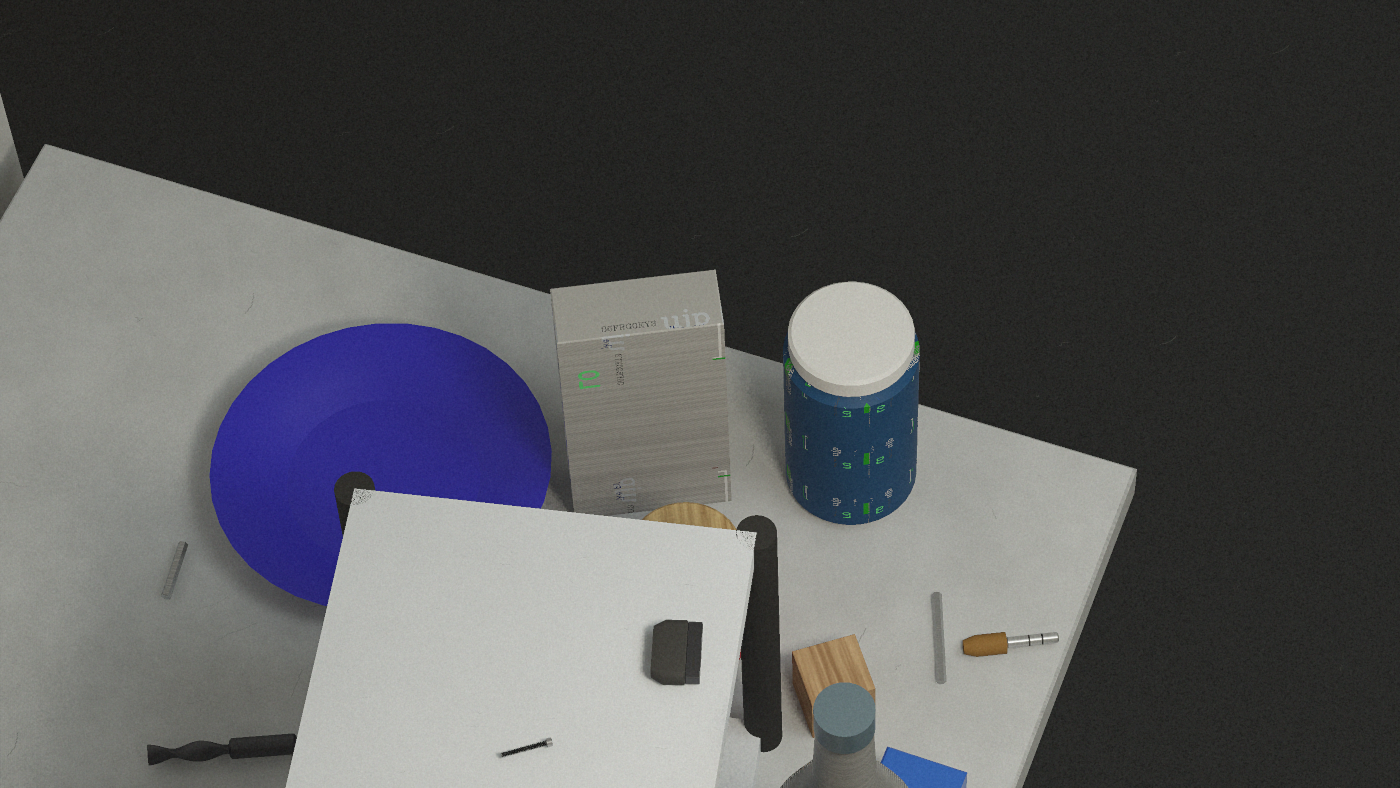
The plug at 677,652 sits 2.07 m from the camera.
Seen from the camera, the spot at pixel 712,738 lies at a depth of 2.05 m.
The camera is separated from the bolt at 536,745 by 2.05 m.
